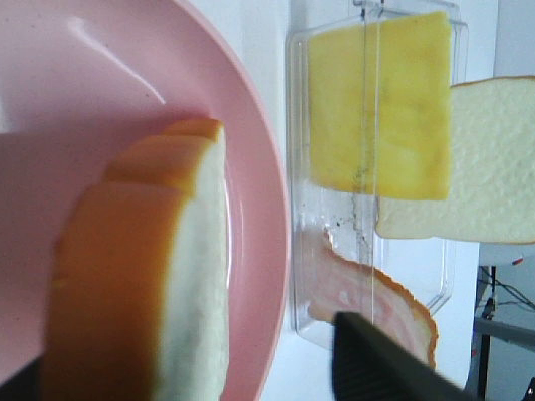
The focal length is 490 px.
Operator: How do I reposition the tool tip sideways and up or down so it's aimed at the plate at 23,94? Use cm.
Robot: Left by 6cm / up by 5cm
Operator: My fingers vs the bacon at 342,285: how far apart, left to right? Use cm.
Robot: Right by 7cm
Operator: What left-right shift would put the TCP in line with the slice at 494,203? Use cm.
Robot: Right by 17cm
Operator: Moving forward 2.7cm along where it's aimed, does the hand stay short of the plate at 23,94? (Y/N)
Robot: Y
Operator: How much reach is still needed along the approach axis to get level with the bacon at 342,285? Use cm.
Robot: About 14cm
